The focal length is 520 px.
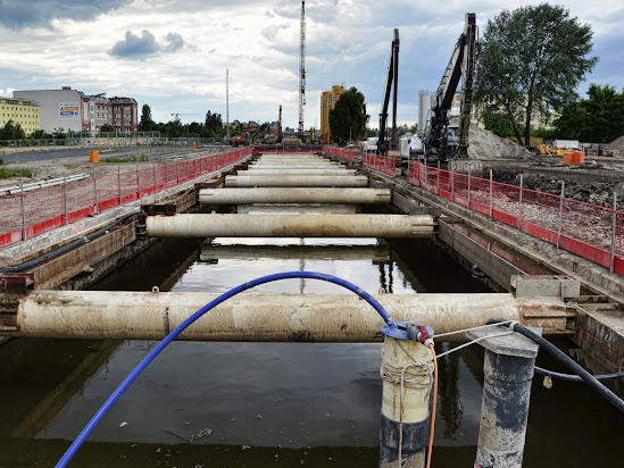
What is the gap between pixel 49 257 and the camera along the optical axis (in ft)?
26.8

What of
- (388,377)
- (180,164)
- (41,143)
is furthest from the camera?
(41,143)

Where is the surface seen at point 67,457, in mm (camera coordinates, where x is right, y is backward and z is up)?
(-1415, -2990, -1293)

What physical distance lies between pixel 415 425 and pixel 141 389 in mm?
4423

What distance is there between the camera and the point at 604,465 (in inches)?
209

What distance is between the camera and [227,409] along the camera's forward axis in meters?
6.25

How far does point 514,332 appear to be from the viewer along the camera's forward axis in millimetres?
3511

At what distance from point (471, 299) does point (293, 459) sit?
8.63 feet

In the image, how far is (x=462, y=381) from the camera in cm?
734

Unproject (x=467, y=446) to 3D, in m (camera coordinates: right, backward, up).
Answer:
(1.68, -5.61, -2.30)

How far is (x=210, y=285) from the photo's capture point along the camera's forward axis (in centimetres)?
1191

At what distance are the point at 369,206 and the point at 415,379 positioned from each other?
73.2 ft

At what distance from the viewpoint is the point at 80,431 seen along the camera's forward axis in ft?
19.0

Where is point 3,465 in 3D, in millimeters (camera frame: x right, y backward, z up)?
(-3106, -5204, -2332)

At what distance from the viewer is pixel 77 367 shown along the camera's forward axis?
7.44 metres

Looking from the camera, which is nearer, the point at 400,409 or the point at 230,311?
the point at 400,409

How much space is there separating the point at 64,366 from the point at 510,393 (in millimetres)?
6396

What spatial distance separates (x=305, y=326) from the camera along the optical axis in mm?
5625

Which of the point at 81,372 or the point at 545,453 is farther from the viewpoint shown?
the point at 81,372

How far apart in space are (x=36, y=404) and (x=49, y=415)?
1.20 feet

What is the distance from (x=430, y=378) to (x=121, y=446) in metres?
3.69

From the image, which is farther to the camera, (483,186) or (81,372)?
(483,186)

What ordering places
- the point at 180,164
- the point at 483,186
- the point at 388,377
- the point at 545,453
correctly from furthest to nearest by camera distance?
the point at 180,164
the point at 483,186
the point at 545,453
the point at 388,377
